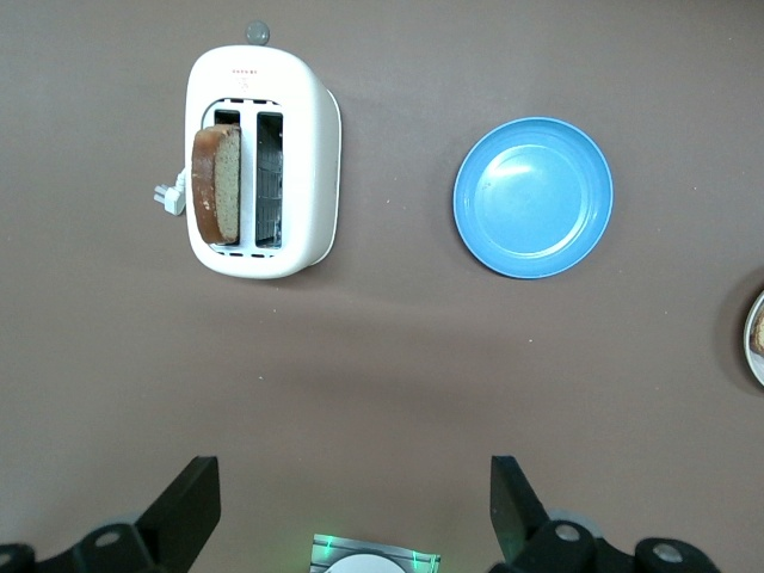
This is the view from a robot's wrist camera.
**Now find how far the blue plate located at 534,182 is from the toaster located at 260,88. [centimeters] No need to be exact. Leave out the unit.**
35

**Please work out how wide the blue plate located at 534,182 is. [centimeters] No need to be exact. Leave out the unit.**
20

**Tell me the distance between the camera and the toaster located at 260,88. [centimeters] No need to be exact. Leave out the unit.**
43

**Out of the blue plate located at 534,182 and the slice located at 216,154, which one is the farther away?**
blue plate

